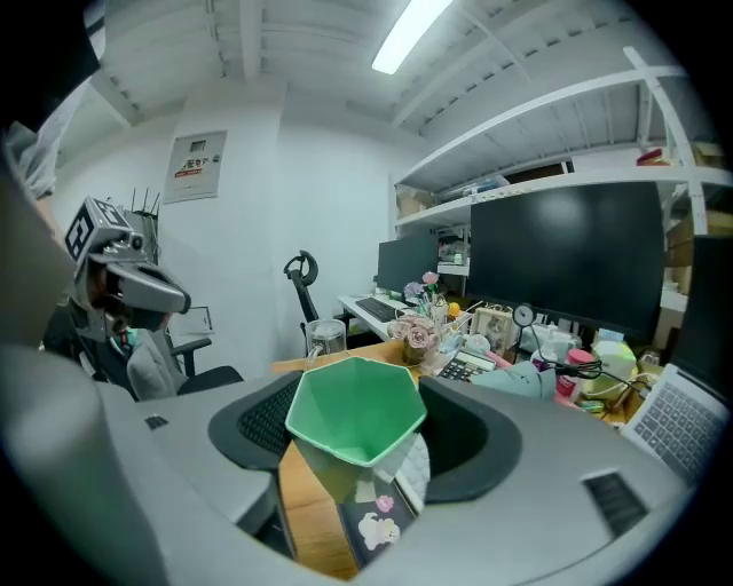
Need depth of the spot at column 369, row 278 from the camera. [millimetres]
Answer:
Roughly 1619 millimetres from the viewpoint.
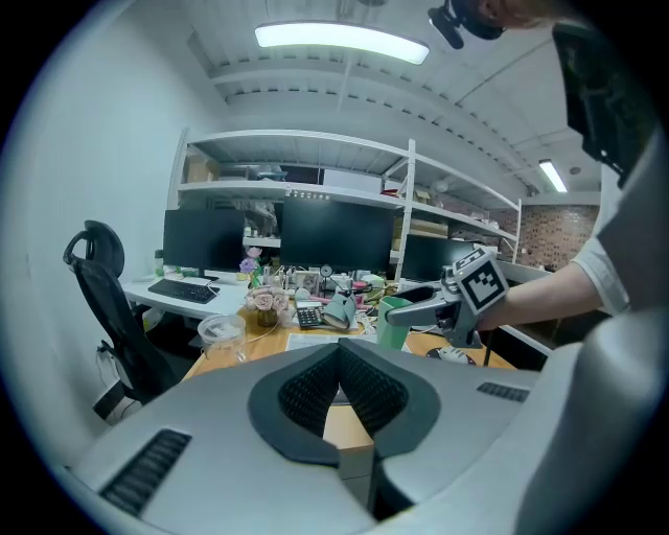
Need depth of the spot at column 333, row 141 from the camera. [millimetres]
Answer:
Roughly 994 millimetres from the viewpoint.
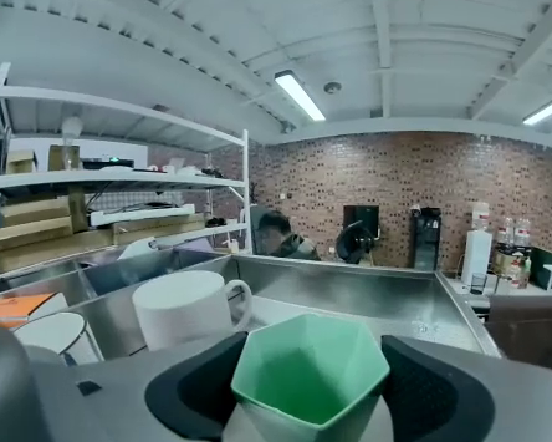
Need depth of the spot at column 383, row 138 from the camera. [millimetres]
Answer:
Roughly 2721 millimetres from the viewpoint.
